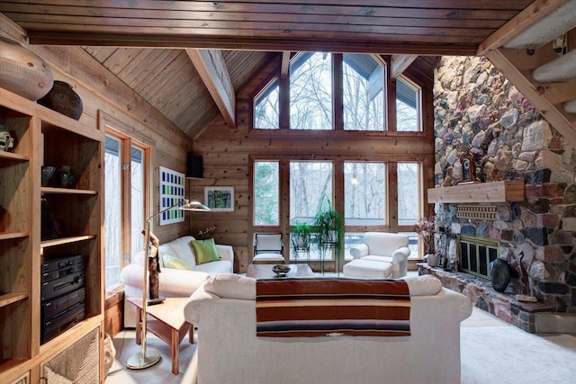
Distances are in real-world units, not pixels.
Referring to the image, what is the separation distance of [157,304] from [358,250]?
3.42 metres

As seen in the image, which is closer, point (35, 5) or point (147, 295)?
point (35, 5)

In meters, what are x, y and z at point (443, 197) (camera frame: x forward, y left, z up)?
(4.95, -2.46, -0.09)

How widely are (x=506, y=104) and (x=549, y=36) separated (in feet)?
7.33

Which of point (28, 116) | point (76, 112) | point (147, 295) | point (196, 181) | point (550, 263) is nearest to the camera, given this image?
point (28, 116)

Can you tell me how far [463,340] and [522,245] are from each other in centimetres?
143

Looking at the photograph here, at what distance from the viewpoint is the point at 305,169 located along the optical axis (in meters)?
6.16

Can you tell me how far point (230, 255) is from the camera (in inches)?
205

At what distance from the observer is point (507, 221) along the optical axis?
3.81m

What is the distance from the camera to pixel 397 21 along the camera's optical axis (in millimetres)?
1893

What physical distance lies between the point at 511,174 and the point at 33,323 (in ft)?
15.2

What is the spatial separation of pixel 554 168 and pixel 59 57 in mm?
4707

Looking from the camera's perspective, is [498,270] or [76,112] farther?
[498,270]

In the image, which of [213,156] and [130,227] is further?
[213,156]

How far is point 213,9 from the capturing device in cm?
175

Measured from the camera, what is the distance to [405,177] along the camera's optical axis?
630 centimetres

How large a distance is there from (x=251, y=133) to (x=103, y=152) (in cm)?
402

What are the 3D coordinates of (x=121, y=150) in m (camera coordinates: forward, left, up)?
(3.46, 1.86, 0.46)

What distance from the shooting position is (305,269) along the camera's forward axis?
13.8ft

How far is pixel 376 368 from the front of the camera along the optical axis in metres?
1.97

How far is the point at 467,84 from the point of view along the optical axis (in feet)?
15.0

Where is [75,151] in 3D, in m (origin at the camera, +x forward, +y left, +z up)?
(2.12, 1.45, 0.28)

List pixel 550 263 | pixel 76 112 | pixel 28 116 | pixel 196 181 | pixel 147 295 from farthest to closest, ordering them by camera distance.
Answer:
pixel 196 181 → pixel 550 263 → pixel 147 295 → pixel 76 112 → pixel 28 116
